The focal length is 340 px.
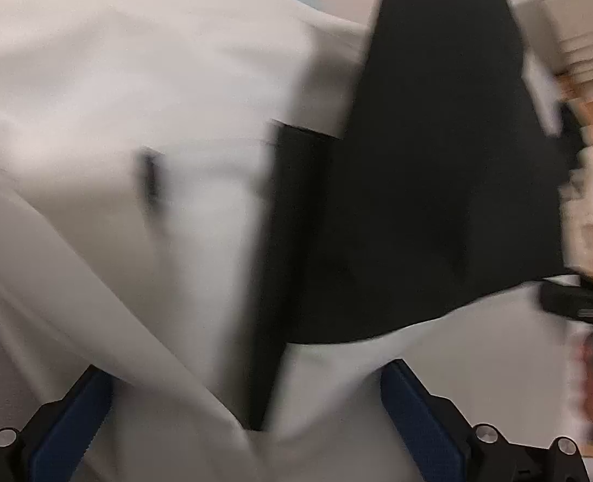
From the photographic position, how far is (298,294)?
106mm

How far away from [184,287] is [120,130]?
0.065 meters

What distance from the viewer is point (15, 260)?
77 mm

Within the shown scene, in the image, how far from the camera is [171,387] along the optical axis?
85 millimetres

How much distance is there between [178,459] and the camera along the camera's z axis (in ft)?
0.271

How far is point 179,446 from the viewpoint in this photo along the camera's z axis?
8.4 cm

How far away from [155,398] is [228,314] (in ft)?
0.116

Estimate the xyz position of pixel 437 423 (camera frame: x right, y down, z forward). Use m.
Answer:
(0.039, 0.046, 0.073)

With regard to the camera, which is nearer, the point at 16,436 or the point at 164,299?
the point at 16,436

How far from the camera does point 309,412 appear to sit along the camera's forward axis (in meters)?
0.101

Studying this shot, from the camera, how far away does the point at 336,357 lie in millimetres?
106

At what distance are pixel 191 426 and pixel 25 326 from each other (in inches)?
2.53

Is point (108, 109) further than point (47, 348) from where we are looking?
Yes

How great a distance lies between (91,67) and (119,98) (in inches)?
0.93

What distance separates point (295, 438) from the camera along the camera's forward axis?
0.098 meters

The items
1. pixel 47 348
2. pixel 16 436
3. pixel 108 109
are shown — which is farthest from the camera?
pixel 108 109

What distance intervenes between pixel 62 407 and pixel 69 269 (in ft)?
0.131

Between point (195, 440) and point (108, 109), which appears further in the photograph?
point (108, 109)

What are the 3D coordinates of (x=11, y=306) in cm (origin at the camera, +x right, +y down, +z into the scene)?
(-9.2, 1.9, 7.8)

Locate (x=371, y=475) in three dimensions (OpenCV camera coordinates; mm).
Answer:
(30, 81, 96)

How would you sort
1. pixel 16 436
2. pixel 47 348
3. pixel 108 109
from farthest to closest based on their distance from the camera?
pixel 108 109 > pixel 47 348 > pixel 16 436

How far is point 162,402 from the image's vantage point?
8.7cm

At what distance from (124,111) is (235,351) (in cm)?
9.9
